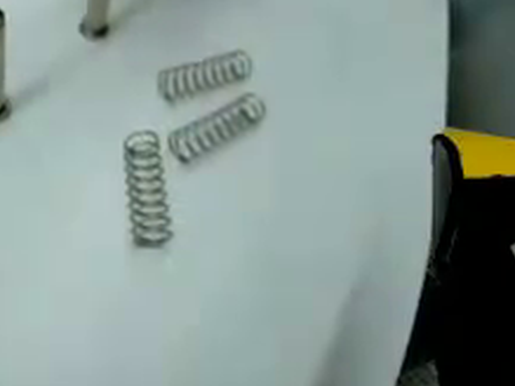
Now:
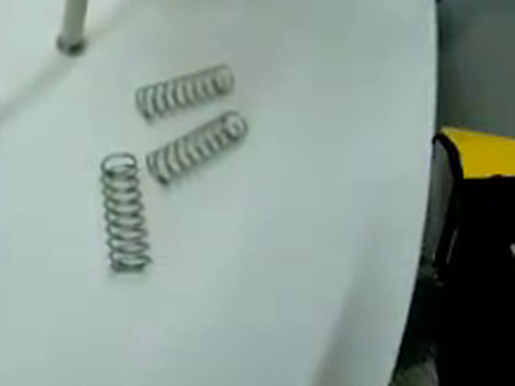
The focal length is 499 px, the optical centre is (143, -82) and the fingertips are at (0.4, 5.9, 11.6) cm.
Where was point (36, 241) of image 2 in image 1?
[59, 217]
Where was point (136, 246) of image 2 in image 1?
[158, 221]
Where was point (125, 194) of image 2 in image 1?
[147, 171]
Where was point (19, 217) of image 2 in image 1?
[43, 194]
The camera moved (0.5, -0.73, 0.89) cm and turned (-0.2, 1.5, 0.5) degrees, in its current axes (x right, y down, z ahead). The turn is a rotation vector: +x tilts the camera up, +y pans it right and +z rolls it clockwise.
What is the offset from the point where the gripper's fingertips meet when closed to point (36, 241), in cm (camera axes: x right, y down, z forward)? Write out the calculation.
In image 1: (59, 217)
Lens distortion: too large to triangulate
Depth ≈ 16.4 cm
Right of the camera ≈ -4.2 cm
Down from the camera ≈ 12.7 cm
From the fingertips = (right, down, depth) - fingertips = (-4.2, 12.7, 16.4) - (0.4, 5.9, 11.6) = (-4.6, 6.8, 4.8) cm
Would closing now pinch that exact spot? no
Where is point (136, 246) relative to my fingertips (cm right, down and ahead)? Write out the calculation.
In image 1: (158, 221)
Lens distortion: too large to triangulate
Depth ≈ 17.0 cm
Right of the camera ≈ -0.3 cm
Down from the camera ≈ 13.2 cm
From the fingertips = (right, down, depth) - fingertips = (-0.3, 13.2, 17.0) - (0.4, 5.9, 11.6) = (-0.7, 7.3, 5.4) cm
Would closing now pinch that exact spot? no
